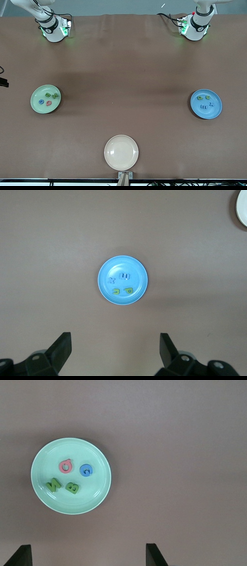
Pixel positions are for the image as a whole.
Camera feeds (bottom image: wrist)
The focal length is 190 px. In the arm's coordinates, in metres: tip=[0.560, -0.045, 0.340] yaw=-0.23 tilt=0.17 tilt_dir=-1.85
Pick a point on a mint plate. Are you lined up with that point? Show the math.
Mint plate: at (91, 498)
Spot straight below the gripper: (96, 462)
Error right in the picture ≈ -0.017 m
Error up in the picture ≈ -0.095 m
Picture right, in the arm's axes = (cos(yaw), sin(yaw)) = (cos(-0.23), sin(-0.23)) = (0.974, -0.228)
Picture up, in the arm's axes = (-sin(yaw), cos(yaw)) = (0.228, 0.974)
Move = error right * picture right + error up * picture up = -0.017 * (0.974, -0.228) + (-0.095) * (0.228, 0.974) = (-0.038, -0.089) m
New position = tip + move = (0.560, -0.045) + (-0.038, -0.089) = (0.522, -0.134) m
Length of the move = sqrt((-0.038)^2 + (-0.089)^2) = 0.097 m
Lined up (within 0.02 m)? 0.097 >= 0.02, so no
